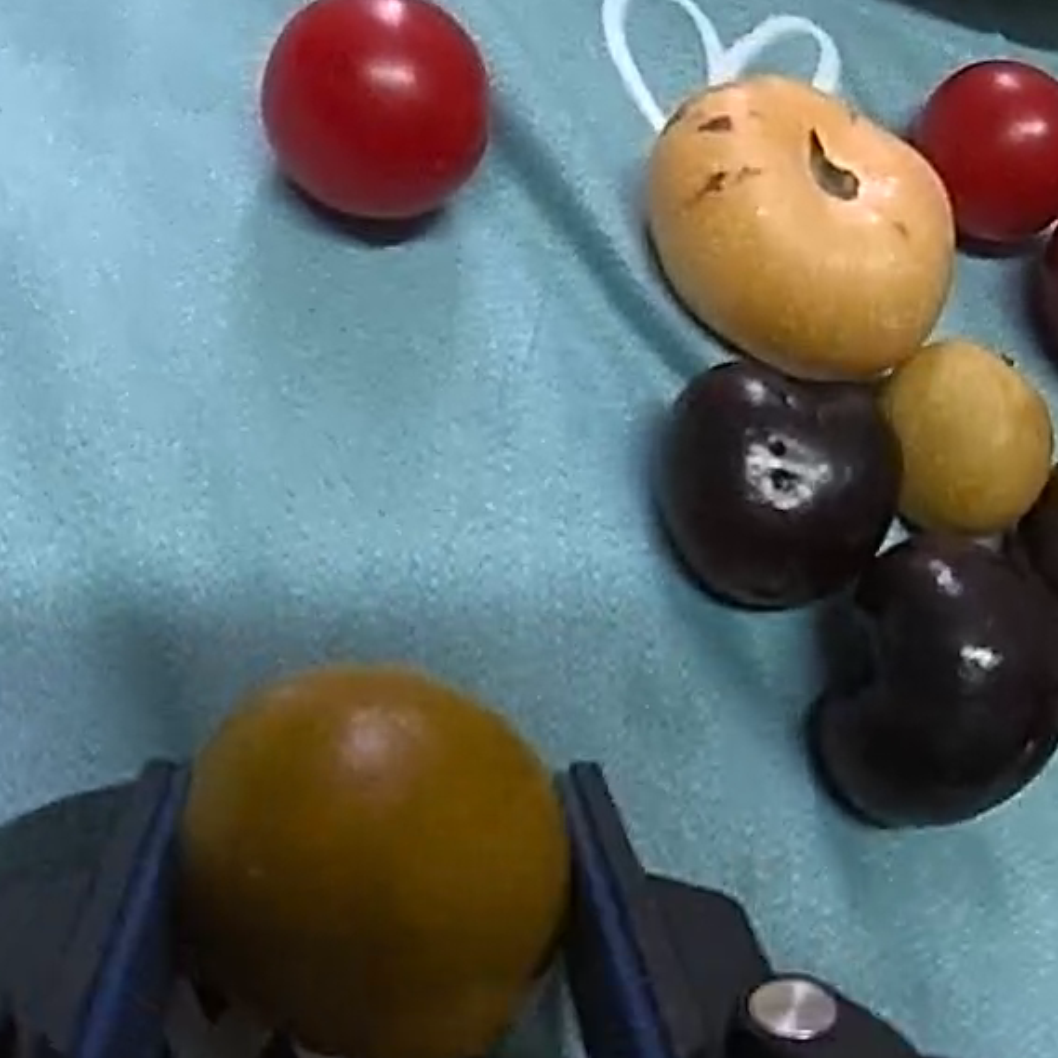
Q: Is the brownish-green round fruit seen at (370, 833) thinner than 5 cm in width?
A) Yes
B) No
A: A)
Q: In this image, would the dark purple fruit seen at (949, 649) be right or left of the brownish-green round fruit seen at (370, 833)?
A) right
B) left
A: A)
Q: in the photo, does the brownish-green round fruit seen at (370, 833) have to go down or up to get to the dark purple fruit seen at (949, 649)?
A) down
B) up
A: B)
